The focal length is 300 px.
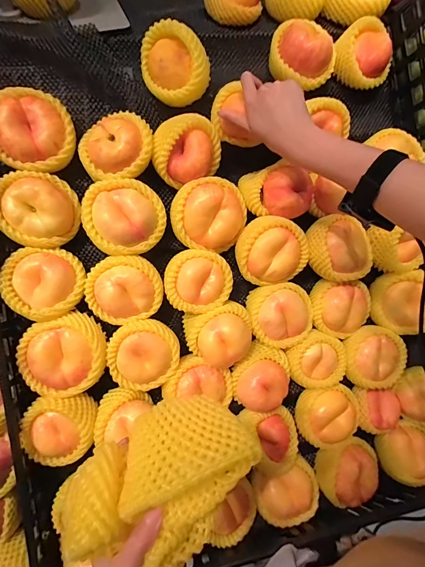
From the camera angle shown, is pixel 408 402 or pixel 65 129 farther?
pixel 408 402

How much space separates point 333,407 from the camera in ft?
1.618

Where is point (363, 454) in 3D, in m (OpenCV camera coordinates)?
(0.250, 0.282, 0.498)

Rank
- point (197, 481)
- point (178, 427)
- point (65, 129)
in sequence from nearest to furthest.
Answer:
1. point (197, 481)
2. point (178, 427)
3. point (65, 129)

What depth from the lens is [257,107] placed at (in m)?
0.378

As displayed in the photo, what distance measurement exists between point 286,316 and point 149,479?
0.312 m

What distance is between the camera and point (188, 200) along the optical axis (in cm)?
42.7

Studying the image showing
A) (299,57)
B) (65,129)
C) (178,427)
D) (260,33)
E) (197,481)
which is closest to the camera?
(197,481)

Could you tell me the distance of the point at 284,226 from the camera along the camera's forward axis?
1.456 ft

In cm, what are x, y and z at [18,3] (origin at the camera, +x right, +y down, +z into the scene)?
(-28.5, -41.1, 44.2)

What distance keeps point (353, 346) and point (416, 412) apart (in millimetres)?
165

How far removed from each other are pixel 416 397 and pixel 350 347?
15.0 centimetres

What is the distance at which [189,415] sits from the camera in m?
0.250

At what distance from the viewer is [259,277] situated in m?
0.464

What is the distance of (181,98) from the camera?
433 mm

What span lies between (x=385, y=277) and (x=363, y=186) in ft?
0.848

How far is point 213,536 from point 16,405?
0.347 metres

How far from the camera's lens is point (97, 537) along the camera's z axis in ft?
0.660

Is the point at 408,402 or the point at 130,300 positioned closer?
the point at 130,300

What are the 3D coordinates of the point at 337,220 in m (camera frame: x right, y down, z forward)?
(0.191, -0.096, 0.463)

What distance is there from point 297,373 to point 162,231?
306 mm

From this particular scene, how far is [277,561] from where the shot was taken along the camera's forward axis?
0.406 meters
